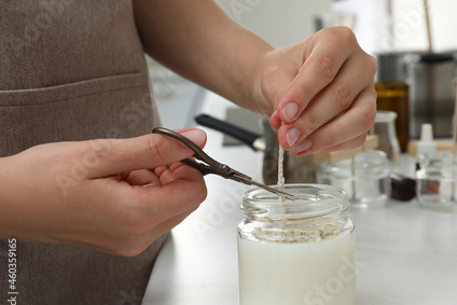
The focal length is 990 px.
* **the empty glass jar seen at x=360, y=178 width (real):** 7 centimetres
* **depth at the dropper bottle seen at x=426, y=141:** 98 centimetres
